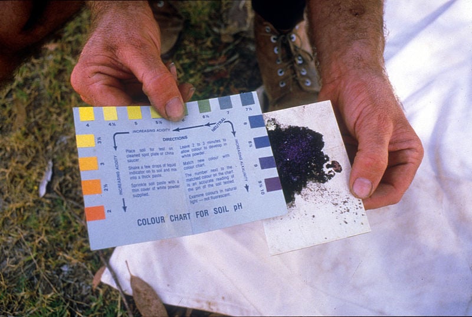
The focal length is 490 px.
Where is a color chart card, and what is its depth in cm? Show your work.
Position in the image: (176, 170)
Endpoints: (82, 179), (273, 161)
Size in pixels = √((273 - 82)² + (179 - 161)²) = 192 px
True size ≈ 16.8 cm
Distance from the camera = focal length · true size / size in pixels = 490 · 16.8 / 192 = 42.9 cm
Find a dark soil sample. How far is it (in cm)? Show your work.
Position in the image: (297, 157)
Endpoints: (288, 126), (305, 185)
Size in pixels = √((305 - 288)² + (185 - 126)²) = 61 px
True size ≈ 5.8 cm
Distance from the camera = focal length · true size / size in pixels = 490 · 5.8 / 61 = 46.6 cm
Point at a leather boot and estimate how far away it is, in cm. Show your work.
Position in the image: (286, 65)
Endpoints: (258, 14), (298, 105)
Size in pixels = √((298 - 258)² + (105 - 14)²) = 99 px
True size ≈ 13.2 cm
Distance from the camera = focal length · true size / size in pixels = 490 · 13.2 / 99 = 65.3 cm
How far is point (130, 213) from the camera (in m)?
0.41
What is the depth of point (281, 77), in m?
0.65
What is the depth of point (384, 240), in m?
0.53
